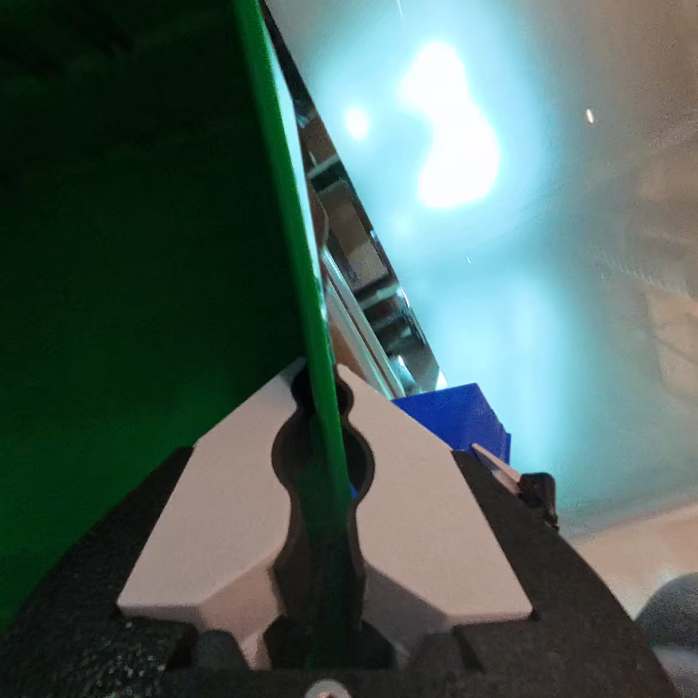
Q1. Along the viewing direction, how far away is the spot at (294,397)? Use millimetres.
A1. It's roughly 111 mm from the lens.

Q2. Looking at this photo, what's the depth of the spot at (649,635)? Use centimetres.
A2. It's roughly 31.8 cm from the lens.

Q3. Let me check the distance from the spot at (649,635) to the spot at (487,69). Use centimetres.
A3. That's roughly 448.6 cm.

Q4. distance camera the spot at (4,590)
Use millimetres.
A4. Estimated at 187 mm.

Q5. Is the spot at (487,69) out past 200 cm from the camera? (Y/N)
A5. Y

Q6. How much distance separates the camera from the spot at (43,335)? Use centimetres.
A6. About 20.2 cm.

